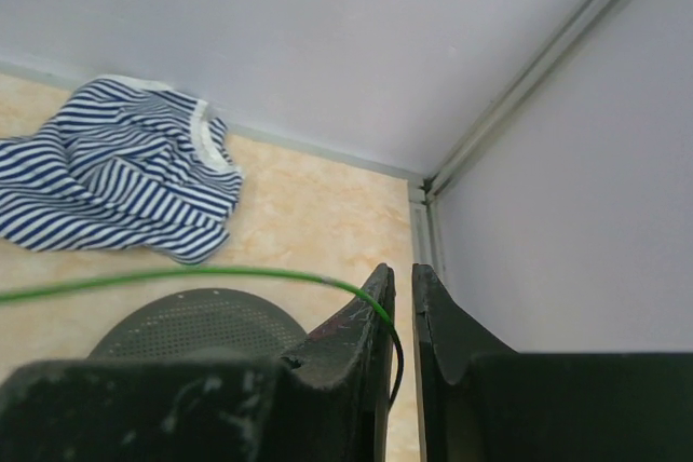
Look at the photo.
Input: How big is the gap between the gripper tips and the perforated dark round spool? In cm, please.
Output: roughly 33.1 cm
